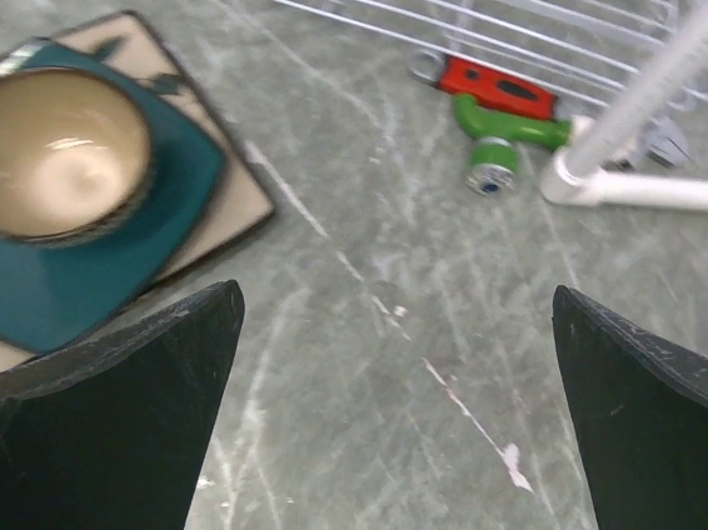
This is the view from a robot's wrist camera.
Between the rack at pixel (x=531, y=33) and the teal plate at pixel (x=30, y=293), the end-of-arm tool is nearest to the teal plate.
